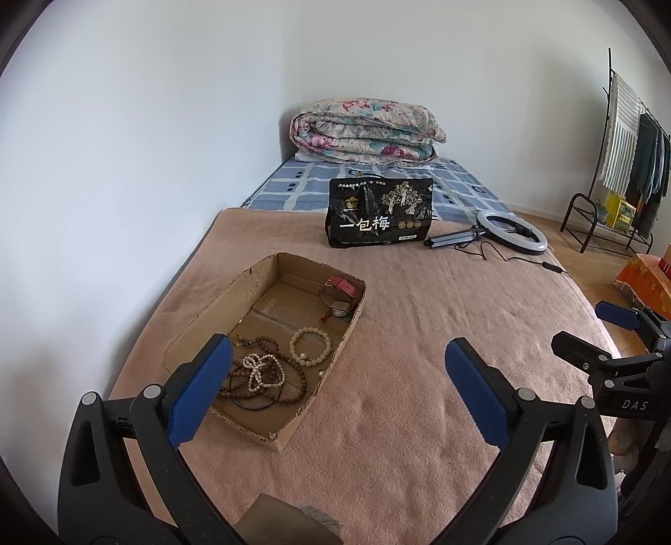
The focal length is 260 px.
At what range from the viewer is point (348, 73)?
1.279 meters

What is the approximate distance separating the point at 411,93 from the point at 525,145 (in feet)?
3.115

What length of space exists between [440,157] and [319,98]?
87.2cm

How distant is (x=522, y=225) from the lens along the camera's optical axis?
2.309 ft

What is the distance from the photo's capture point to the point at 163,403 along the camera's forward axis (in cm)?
6.0

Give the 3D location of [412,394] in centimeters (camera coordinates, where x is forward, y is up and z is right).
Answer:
(28.9, -16.5, 9.7)

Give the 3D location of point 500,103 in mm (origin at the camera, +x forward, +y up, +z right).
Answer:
(1249, 1098, 1120)

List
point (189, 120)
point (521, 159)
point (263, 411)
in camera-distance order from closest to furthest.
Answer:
point (263, 411) < point (189, 120) < point (521, 159)

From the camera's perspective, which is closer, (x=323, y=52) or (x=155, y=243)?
(x=155, y=243)

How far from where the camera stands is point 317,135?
3.560 feet

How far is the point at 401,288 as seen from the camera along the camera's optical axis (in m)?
0.454

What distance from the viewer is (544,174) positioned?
1469 millimetres

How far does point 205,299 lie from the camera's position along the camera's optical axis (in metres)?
0.402

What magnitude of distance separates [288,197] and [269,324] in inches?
21.02

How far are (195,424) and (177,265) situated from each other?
488 mm

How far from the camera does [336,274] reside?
39.0 centimetres

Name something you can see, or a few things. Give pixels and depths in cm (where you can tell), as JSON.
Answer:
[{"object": "open cardboard box", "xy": [256, 281], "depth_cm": 39.5}, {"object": "clothes rack", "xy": [594, 222]}, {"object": "dark bangle", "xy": [252, 405]}, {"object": "pale bead bracelet", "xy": [310, 347]}, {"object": "black snack bag", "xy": [380, 212], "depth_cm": 53.5}, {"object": "folded tripod", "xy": [510, 233]}]

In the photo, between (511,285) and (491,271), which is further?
(491,271)
